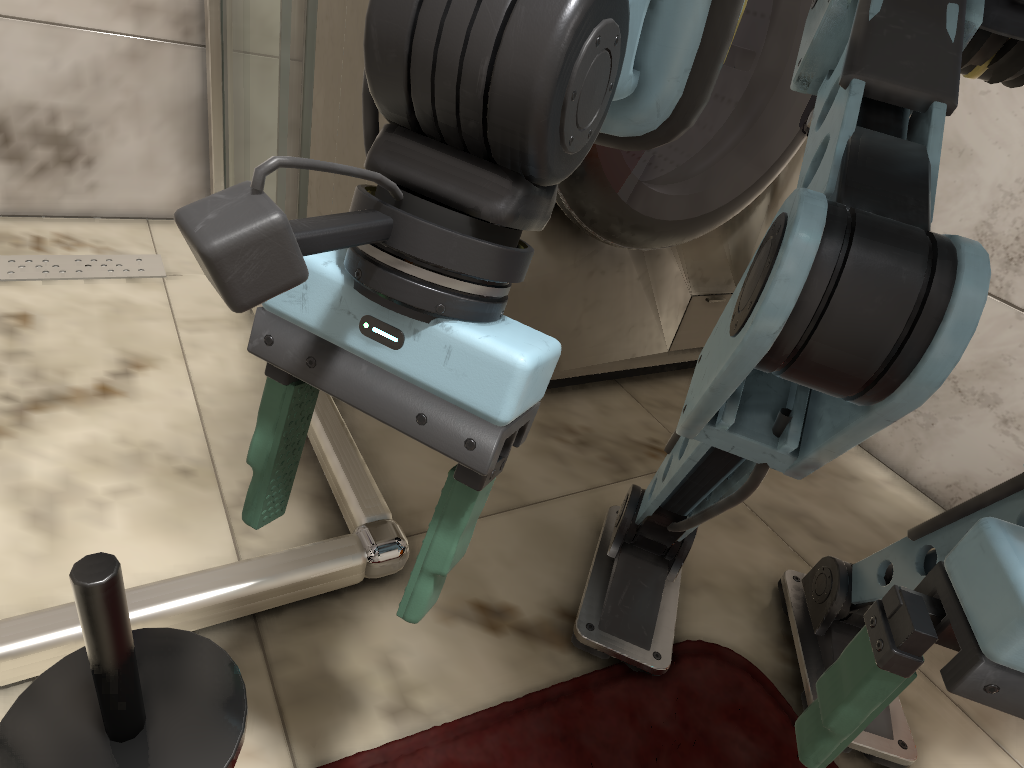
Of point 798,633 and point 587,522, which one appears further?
point 587,522

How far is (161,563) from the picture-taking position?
0.577 meters

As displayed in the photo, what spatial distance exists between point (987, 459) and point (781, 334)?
0.808m

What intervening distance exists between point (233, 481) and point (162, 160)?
0.710 metres

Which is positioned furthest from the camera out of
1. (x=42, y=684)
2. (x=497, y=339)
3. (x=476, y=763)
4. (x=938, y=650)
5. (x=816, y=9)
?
(x=938, y=650)

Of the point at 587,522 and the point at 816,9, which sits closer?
the point at 816,9

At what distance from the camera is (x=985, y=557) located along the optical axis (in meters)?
0.223

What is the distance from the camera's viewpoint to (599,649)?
23.07 inches

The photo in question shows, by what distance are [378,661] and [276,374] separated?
0.372m

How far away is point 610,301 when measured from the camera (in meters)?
0.897

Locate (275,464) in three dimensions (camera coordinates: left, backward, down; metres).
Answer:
(0.104, -0.279, 0.035)

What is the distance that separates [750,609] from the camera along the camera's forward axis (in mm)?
692

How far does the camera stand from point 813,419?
1.286 ft

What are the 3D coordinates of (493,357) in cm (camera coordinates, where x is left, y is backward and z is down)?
(0.6, -21.7, -0.9)

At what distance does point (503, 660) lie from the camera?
0.574 metres

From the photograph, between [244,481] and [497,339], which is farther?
[244,481]

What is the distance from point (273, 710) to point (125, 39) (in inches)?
39.53

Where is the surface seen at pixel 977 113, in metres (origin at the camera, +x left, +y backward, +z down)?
(-0.623, -0.848, -0.362)

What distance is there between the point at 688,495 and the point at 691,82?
0.361 m

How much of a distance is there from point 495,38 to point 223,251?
100 millimetres

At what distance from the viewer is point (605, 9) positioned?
194mm

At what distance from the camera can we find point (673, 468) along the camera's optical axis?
0.512 metres

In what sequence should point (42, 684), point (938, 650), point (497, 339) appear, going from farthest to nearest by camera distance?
1. point (938, 650)
2. point (42, 684)
3. point (497, 339)
